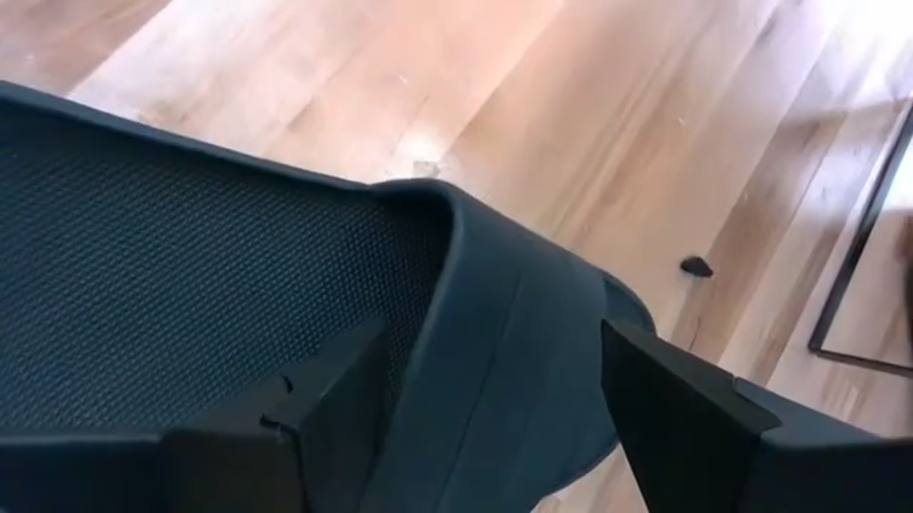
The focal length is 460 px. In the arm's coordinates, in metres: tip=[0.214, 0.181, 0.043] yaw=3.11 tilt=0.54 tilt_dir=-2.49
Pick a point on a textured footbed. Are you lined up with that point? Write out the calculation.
Textured footbed: at (186, 271)
Spot straight below the gripper: (412, 309)
Gap right in the image ≈ -0.071 m
Gap up in the image ≈ 0.016 m
Image right, in the arm's axes = (cos(yaw), sin(yaw)) = (cos(3.11), sin(3.11)) = (-1.000, 0.032)
Image up, in the arm's axes = (-sin(yaw), cos(yaw)) = (-0.032, -1.000)
Move = gap right * image right + gap up * image up = -0.071 * (-1.000, 0.032) + 0.016 * (-0.032, -1.000) = (0.070, -0.018) m
Goal = tip + move = (0.214, 0.181) + (0.070, -0.018) = (0.284, 0.163) m
Length of the move = sqrt(0.070^2 + (-0.018)^2) = 0.072 m
Lined up (within 0.02 m)? 0.072 >= 0.02, so no
